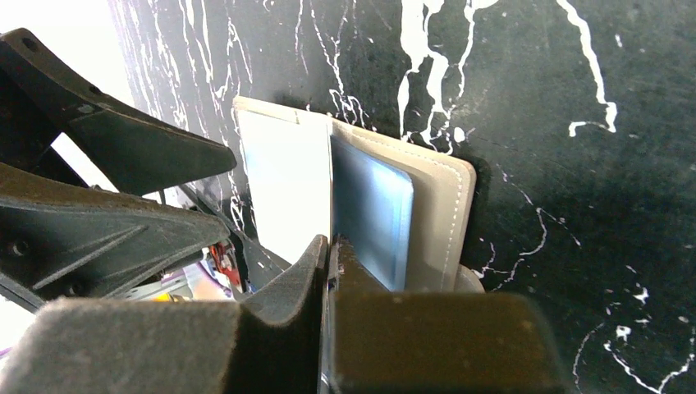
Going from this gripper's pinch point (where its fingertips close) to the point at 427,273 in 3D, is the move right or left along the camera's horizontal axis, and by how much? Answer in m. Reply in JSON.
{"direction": "right", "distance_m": 0.040}

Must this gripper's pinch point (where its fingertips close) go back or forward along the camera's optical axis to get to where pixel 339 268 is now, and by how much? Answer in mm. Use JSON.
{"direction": "back", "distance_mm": 48}

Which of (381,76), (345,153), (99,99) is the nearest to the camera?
(381,76)

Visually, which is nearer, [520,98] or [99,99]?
[520,98]

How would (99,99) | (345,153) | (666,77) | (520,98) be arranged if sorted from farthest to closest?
(99,99) > (345,153) > (520,98) > (666,77)

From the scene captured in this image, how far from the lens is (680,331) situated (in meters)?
0.087

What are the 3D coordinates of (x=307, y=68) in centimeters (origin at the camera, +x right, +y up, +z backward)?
(-2.0, 6.4, -17.2)

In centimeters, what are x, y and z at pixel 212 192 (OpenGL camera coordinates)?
(-14.1, 0.9, -37.0)

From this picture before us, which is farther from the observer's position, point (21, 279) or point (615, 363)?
point (21, 279)

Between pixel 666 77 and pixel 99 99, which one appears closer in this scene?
pixel 666 77

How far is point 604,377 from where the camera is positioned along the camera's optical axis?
105 millimetres

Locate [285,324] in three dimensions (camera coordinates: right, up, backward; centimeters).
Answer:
(-0.7, -1.5, -4.2)

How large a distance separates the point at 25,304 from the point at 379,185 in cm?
16.6

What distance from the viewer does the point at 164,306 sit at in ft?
0.108

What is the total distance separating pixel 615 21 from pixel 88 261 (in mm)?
201

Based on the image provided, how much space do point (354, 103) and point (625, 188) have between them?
101 millimetres

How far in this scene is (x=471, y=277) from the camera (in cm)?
13.2

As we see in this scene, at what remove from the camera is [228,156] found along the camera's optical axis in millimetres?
218

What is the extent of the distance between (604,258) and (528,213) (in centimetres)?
2.3

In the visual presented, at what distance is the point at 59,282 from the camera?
15.9 centimetres

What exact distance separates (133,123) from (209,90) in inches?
4.06

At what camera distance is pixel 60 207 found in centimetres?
13.8

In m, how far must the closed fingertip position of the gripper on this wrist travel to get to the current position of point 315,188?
0.040

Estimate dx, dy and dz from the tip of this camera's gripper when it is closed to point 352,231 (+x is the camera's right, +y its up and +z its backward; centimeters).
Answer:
(1.0, 0.3, -2.1)

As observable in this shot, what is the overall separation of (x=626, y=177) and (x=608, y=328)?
45 millimetres

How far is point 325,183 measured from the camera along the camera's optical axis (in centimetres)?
17.2

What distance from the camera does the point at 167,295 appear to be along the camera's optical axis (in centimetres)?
56.8
